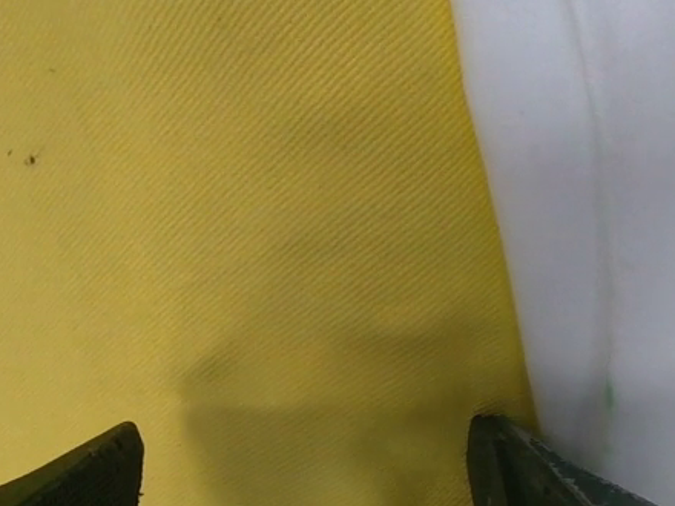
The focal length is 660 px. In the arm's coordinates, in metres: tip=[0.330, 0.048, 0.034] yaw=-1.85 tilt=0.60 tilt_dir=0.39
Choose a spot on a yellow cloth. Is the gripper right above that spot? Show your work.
Yellow cloth: at (89, 201)
Going straight down, the gripper lands at: (316, 424)
Error right in the image: about -0.051 m
Error up in the image: about 0.048 m
Image right, in the arm's axes = (cos(yaw), sin(yaw)) = (cos(-1.85), sin(-1.85)) = (-0.276, -0.961)
Image up, in the arm's axes = (-sin(yaw), cos(yaw)) = (0.961, -0.276)
Move = error right * image right + error up * image up = -0.051 * (-0.276, -0.961) + 0.048 * (0.961, -0.276) = (0.060, 0.036) m
Goal = tip + move = (0.330, 0.048) + (0.060, 0.036) = (0.390, 0.084) m
Length of the move = sqrt(0.060^2 + 0.036^2) = 0.070 m
Lined up (within 0.02 m)? 0.070 >= 0.02, so no
